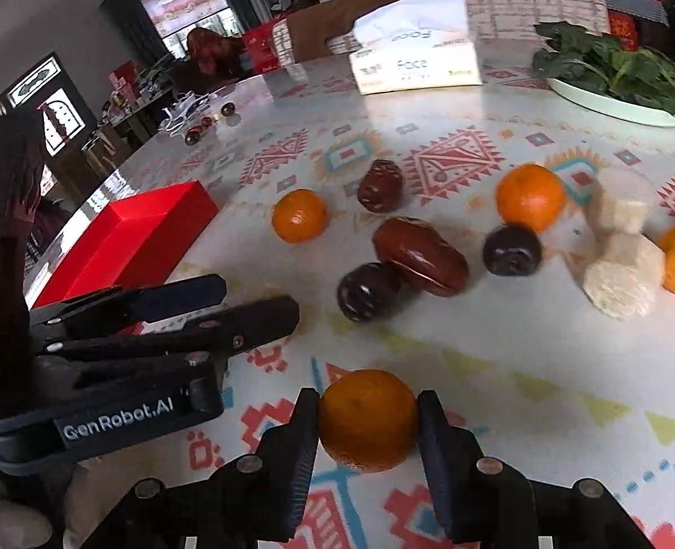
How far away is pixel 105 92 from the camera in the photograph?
3594mm

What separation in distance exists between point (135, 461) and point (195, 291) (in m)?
0.105

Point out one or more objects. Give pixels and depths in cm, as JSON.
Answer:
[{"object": "round orange mandarin", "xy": [369, 420], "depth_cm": 9.6}, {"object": "patterned counter", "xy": [568, 372], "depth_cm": 10.7}]

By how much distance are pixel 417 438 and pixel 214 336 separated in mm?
78

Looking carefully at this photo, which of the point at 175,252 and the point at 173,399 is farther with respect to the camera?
the point at 175,252

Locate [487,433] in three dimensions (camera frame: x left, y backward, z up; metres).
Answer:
(-0.053, -0.106, -0.056)

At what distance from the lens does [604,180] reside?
12.4 cm

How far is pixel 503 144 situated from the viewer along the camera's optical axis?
0.712ft

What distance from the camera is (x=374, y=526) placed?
0.097m

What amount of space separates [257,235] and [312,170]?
0.078 m

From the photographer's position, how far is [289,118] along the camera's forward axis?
0.402 metres

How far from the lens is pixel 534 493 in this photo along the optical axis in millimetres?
58

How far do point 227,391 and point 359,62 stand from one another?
344 millimetres

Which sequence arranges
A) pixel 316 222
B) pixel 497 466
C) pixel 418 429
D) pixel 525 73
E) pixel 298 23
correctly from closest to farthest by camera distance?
1. pixel 497 466
2. pixel 418 429
3. pixel 316 222
4. pixel 525 73
5. pixel 298 23

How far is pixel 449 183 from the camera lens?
0.673 feet

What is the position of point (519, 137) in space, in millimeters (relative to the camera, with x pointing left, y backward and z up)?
(-132, -219, 106)

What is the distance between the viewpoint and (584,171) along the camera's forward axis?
174 millimetres

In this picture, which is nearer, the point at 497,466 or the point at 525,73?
the point at 497,466
